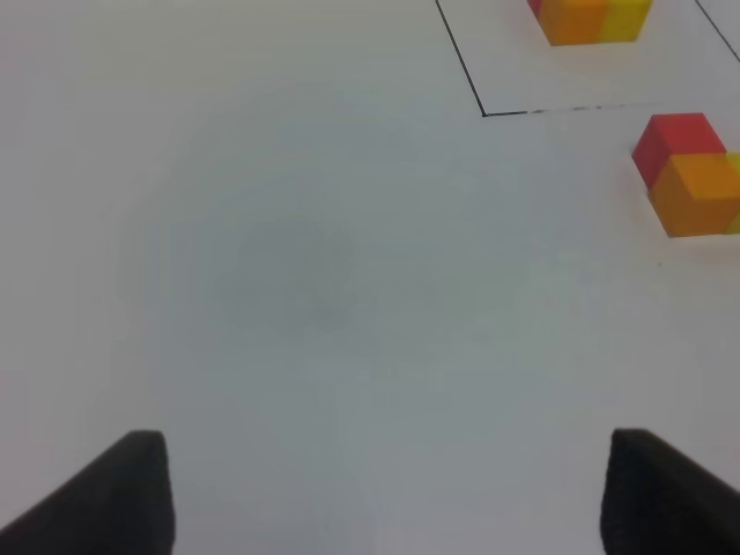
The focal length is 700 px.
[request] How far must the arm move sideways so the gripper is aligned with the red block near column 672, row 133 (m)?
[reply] right 0.20
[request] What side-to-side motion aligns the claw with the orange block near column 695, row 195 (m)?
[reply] right 0.20
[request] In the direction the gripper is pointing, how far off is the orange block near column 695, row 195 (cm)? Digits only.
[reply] 34
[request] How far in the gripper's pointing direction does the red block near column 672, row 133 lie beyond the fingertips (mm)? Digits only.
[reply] 382
